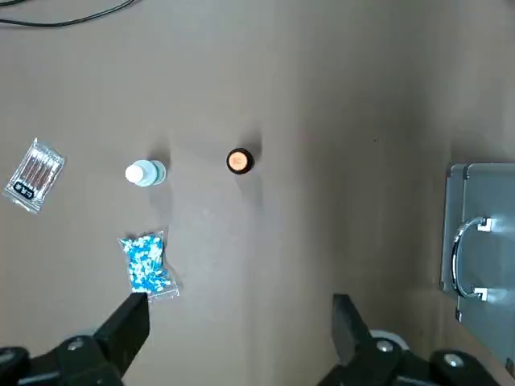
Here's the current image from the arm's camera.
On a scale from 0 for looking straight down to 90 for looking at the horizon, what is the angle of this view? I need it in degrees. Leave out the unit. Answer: 5
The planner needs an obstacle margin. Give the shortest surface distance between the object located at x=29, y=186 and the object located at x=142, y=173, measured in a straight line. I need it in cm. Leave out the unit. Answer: 18.1
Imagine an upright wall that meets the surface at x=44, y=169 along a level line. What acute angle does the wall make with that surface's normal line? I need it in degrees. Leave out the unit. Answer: 0
